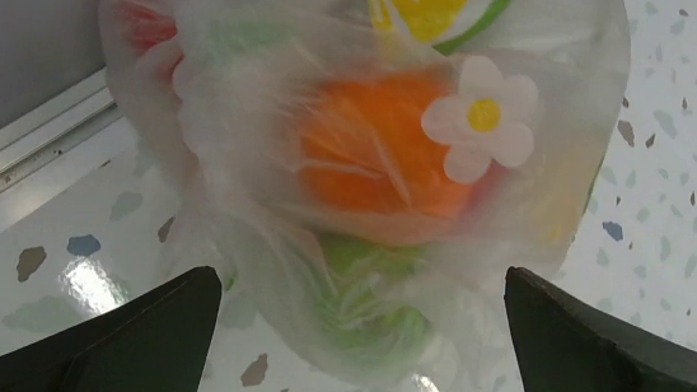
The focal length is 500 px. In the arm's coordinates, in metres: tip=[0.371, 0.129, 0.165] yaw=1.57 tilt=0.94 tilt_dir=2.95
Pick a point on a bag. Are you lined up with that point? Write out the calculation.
Bag: pixel (354, 92)
Spot straight below the gripper: (303, 255)
Gap right in the image ≈ 0.001 m
Gap up in the image ≈ 0.062 m
Image right, in the arm's axes = (cos(yaw), sin(yaw)) = (cos(1.57), sin(1.57)) = (0.001, 1.000)
Image up, in the arm's axes = (-sin(yaw), cos(yaw)) = (-1.000, 0.001)
Move = gap right × image right + gap up × image up = 0.001 × (0.001, 1.000) + 0.062 × (-1.000, 0.001) = (-0.062, 0.001) m
Goal = tip + move = (0.371, 0.129) + (-0.062, 0.001) = (0.309, 0.130) m
Length of the move = √((-0.062)² + 0.001²) = 0.062 m
Lined up (within 0.02 m)? 0.062 ≥ 0.02, so no
